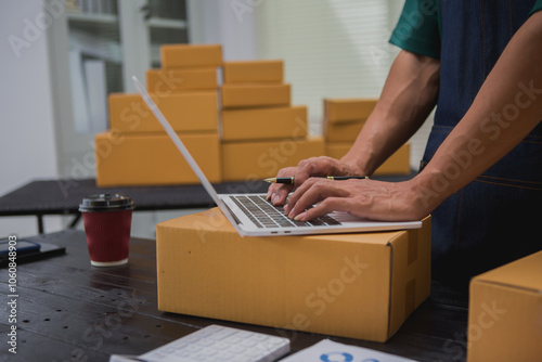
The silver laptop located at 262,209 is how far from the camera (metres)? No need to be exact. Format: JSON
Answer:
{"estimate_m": 1.08}
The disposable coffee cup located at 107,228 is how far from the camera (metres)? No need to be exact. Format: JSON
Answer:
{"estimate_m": 1.22}
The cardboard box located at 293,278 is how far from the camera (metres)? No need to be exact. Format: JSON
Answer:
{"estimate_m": 0.96}
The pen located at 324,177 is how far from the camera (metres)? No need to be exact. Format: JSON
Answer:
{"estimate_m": 1.20}
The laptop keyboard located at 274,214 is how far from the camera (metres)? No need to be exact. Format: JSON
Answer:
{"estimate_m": 1.06}
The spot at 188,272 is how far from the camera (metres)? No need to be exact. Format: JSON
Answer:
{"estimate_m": 1.01}
